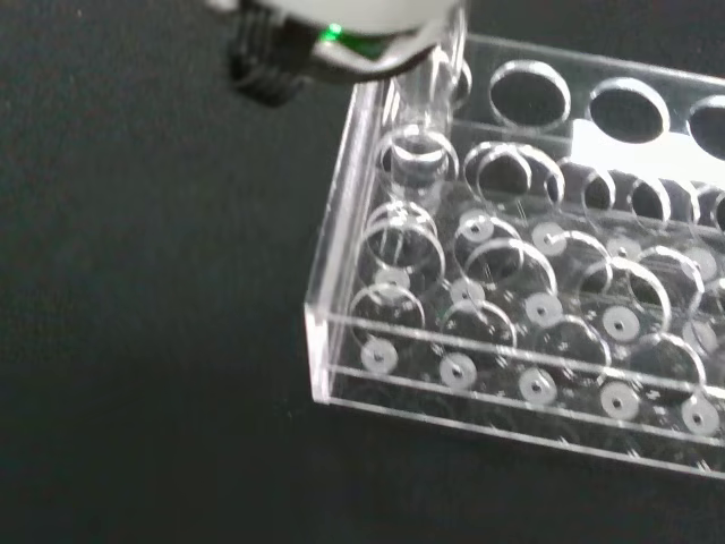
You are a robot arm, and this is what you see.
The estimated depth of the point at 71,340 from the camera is 214 millimetres.
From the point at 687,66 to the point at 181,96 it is 193 millimetres.
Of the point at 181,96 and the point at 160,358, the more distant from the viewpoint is the point at 181,96.
